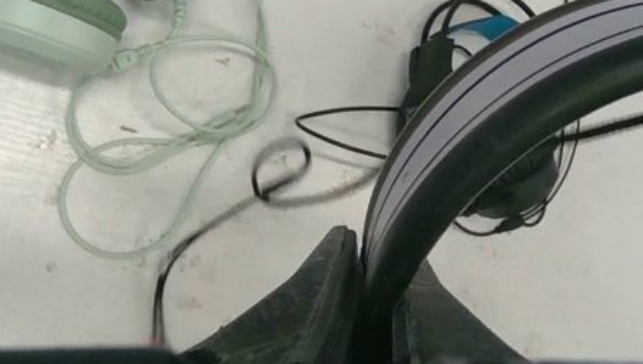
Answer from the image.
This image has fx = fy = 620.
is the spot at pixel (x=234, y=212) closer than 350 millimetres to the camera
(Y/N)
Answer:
N
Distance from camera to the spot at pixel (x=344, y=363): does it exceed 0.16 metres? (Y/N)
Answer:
N
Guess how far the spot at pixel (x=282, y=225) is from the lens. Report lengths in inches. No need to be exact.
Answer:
Depth: 21 inches.
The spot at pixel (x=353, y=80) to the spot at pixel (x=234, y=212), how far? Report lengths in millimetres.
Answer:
I get 161 millimetres.
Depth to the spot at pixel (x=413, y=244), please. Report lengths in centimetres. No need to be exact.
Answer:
Roughly 10 centimetres.
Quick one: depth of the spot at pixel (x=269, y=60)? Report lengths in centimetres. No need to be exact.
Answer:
Somewhere near 53 centimetres.
